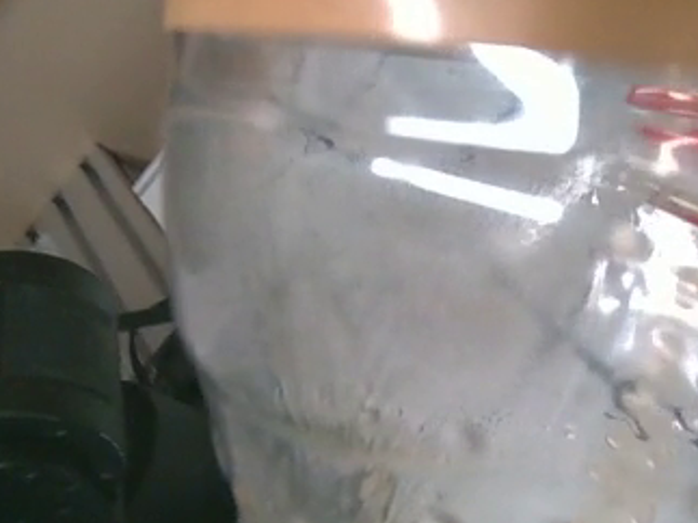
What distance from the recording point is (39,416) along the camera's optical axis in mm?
251

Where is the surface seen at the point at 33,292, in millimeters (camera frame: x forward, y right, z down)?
(283, -99, 11)

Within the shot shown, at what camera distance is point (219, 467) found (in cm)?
33.0

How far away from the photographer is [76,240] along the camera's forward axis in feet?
1.833

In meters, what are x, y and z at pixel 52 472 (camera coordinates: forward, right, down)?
(0.259, -0.088, 0.063)

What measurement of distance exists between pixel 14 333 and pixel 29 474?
43 mm

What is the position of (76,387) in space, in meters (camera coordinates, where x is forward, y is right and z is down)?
(0.265, -0.082, 0.039)

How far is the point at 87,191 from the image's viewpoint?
22.79 inches

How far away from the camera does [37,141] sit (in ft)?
1.920

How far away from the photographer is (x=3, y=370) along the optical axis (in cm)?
25.7

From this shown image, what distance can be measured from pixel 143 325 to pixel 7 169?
7.70 inches

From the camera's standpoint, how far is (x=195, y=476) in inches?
12.57

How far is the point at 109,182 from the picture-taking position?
567 mm

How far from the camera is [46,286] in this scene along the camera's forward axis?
28.6 cm
